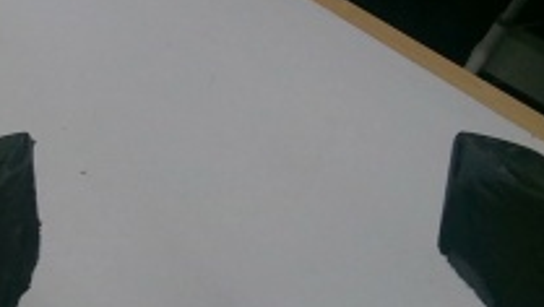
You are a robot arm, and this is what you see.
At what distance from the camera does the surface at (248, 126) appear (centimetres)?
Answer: 30 centimetres.
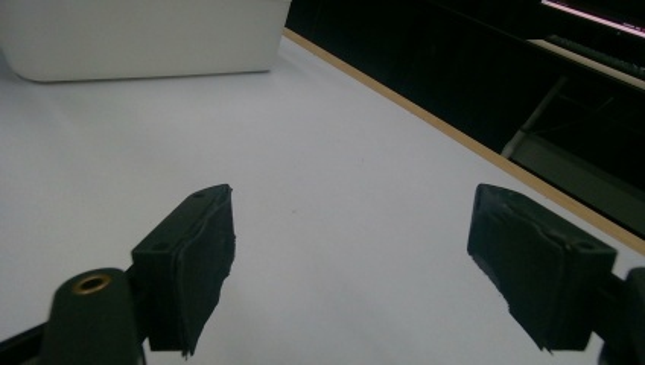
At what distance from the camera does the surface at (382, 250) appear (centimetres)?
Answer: 24 centimetres.
